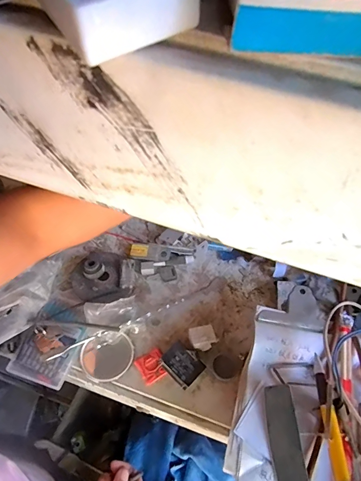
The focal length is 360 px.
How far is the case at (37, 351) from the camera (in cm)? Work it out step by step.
Opposite edges: (56, 303), (23, 379)
Physical span ≈ 10.1 cm
Apparent span = sqrt((56 - 23)^2 + (379 - 303)^2) = 83 px
Distance = focal length * physical span / apparent span = 360 * 10.1 / 83 = 43.8 cm
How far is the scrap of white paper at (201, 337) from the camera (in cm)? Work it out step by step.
Opposite edges: (197, 326), (208, 350)
Physical span ≈ 3.3 cm
Apparent span = sqrt((208 - 197)^2 + (350 - 326)^2) = 26 px
Distance = focal length * physical span / apparent span = 360 * 3.3 / 26 = 45.7 cm
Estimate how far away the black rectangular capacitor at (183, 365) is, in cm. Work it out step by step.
Opposite edges: (167, 349), (196, 379)
Physical span ≈ 5.1 cm
Apparent span = sqrt((196 - 167)^2 + (379 - 349)^2) = 42 px
Distance = focal length * physical span / apparent span = 360 * 5.1 / 42 = 43.7 cm
